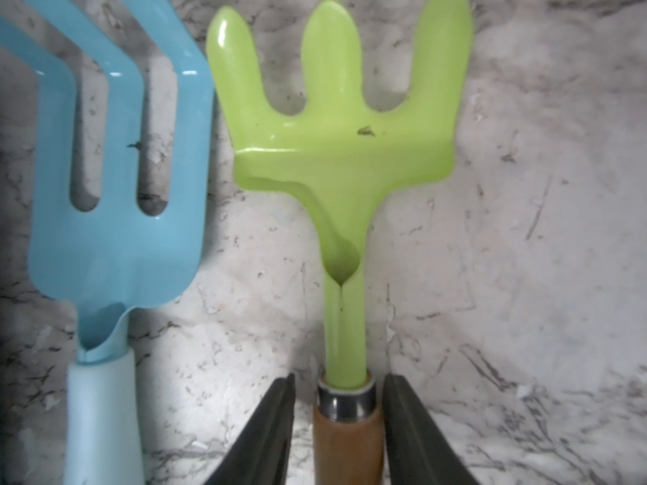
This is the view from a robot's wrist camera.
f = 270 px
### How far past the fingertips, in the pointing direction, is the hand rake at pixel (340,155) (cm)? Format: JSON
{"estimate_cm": 2.5}

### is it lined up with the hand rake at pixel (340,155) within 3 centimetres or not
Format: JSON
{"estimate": false}

